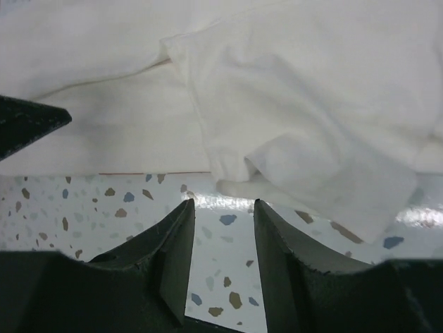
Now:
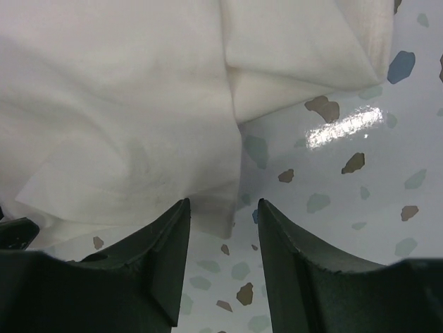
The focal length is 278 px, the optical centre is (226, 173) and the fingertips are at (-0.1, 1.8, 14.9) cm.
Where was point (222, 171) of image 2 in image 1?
[391, 198]
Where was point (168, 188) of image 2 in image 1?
[351, 193]
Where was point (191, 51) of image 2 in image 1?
[410, 114]
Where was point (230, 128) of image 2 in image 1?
[410, 173]
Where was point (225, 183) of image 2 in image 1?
[389, 205]
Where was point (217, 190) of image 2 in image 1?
[381, 211]
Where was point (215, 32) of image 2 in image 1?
[435, 110]
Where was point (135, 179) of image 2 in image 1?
[336, 179]
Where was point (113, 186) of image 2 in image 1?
[319, 177]
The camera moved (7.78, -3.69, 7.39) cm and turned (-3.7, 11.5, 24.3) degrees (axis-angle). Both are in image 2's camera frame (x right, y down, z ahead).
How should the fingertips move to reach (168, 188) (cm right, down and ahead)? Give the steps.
Same point in image 1: (351, 193)
Lens distortion: small
Corrected for the turn = (351, 193) rotated by (3.7, -11.5, -24.3) degrees = (284, 136)
Disparity in x = 284 - 168 = 116 px
Pixels from centre = 284 - 226 = 58 px
Depth = (focal length * move right - pixels from centre * move ahead) / disparity = (278 * 7.78 - 58 * 7.39) / 116 = (2162.84 - 428.62) / 116 = 1734.22 / 116 = 15.0 cm
Right of the camera = (x - centre x) * depth / focal length = (168 - 226) * 15.0 / 278 = -3.1 cm
Down from the camera = (y - centre y) * depth / focal length = (188 - 173) * 15.0 / 278 = 0.8 cm
From the fingertips = (right, down, depth) - fingertips = (-3.1, 0.8, 15.0) - (-0.1, 1.8, 14.9) = (-3.0, -1.0, 0.1) cm
If I closed now, would that point be between the fingertips? maybe
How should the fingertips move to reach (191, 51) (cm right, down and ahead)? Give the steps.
Same point in image 1: (410, 114)
Lens distortion: small
Corrected for the turn = (410, 114) rotated by (3.7, -11.5, -24.3) degrees = (303, 47)
Disparity in x = 303 - 191 = 112 px
Pixels from centre = 303 - 226 = 77 px
Depth = (focal length * move right - pixels from centre * move ahead) / disparity = (278 * 7.78 - 77 * 7.39) / 112 = (2162.84 - 569.03) / 112 = 1593.81 / 112 = 14.2 cm
Right of the camera = (x - centre x) * depth / focal length = (191 - 226) * 14.2 / 278 = -1.8 cm
Down from the camera = (y - centre y) * depth / focal length = (51 - 173) * 14.2 / 278 = -6.2 cm
From the fingertips = (right, down, depth) - fingertips = (-1.8, -6.2, 14.2) - (-0.1, 1.8, 14.9) = (-1.7, -8.0, -0.7) cm
If I closed now, would that point be between the fingertips? no
